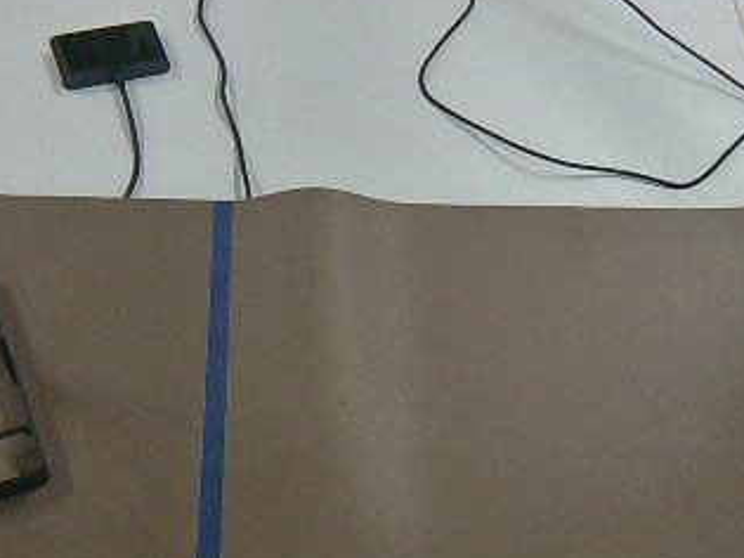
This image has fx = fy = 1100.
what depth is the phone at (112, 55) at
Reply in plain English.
From the lens, the phone at (112, 55) is about 77.6 cm away.
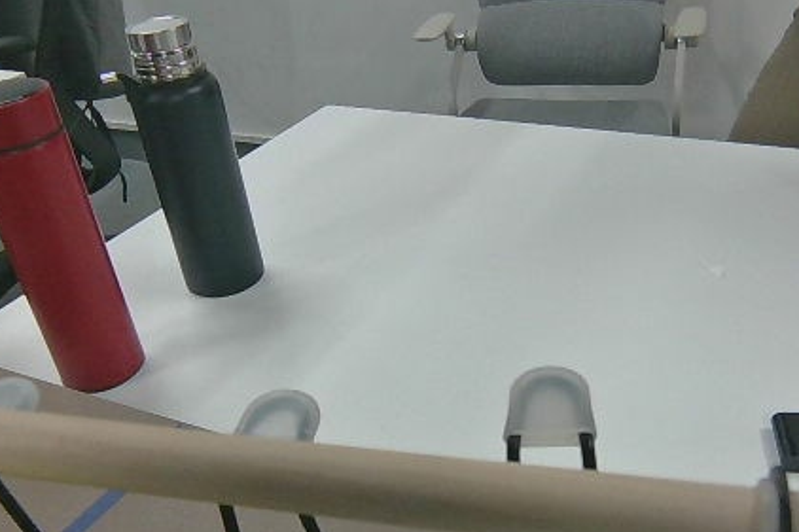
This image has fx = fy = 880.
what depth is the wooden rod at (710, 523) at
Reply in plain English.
From the lens, the wooden rod at (710, 523) is about 14.5 cm away.
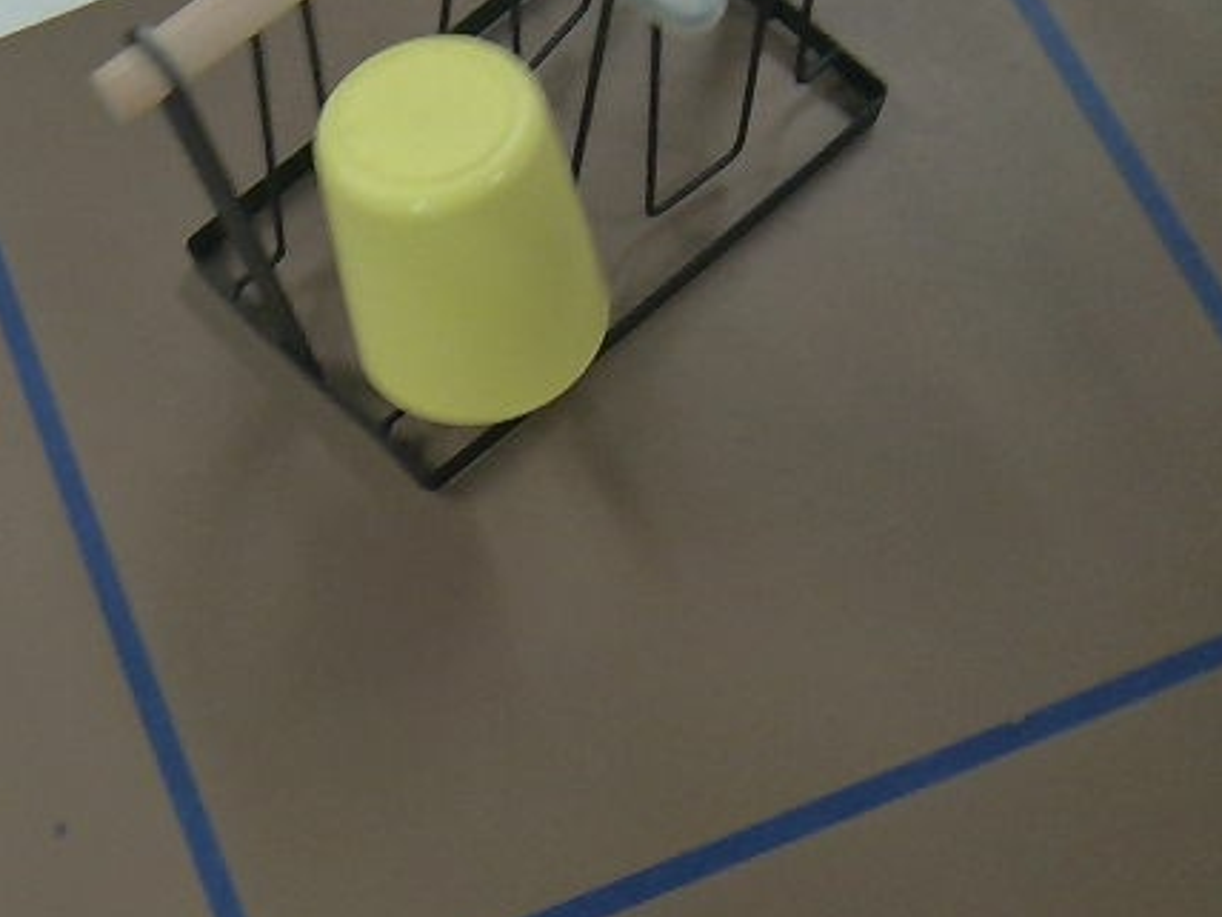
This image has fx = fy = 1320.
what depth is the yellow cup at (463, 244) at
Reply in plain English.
From the lens, the yellow cup at (463, 244) is about 32.5 cm away.
